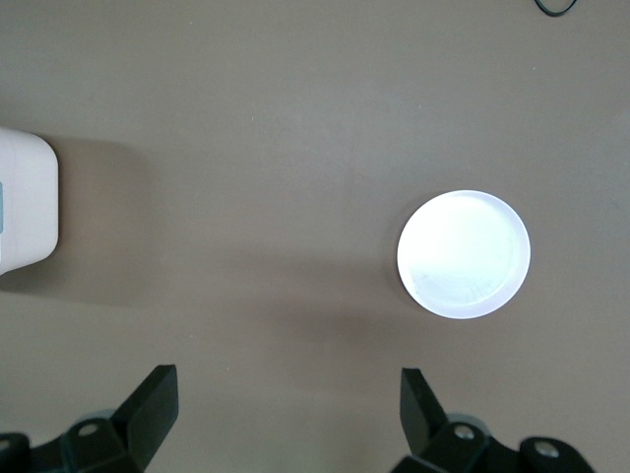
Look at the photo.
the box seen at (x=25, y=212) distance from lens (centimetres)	50.9
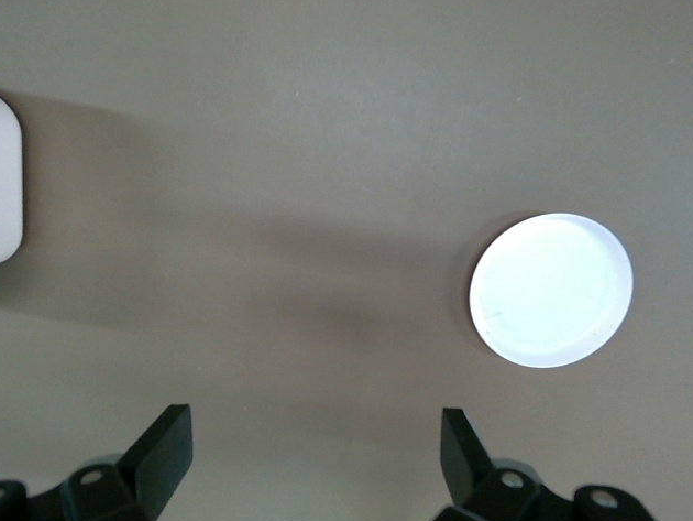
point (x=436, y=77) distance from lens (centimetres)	45.3
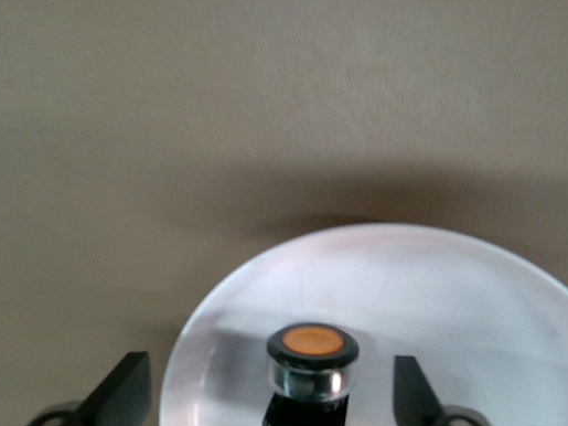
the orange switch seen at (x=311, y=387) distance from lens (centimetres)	14.7
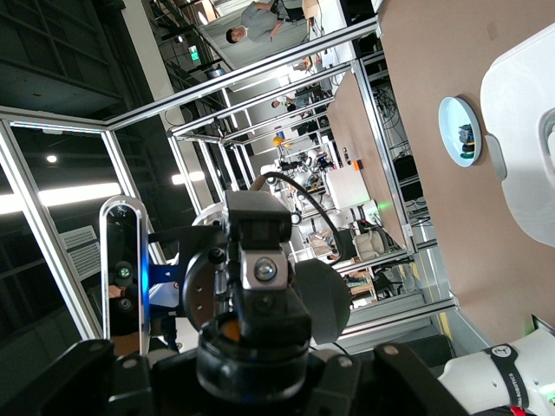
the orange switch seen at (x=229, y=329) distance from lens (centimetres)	10.3
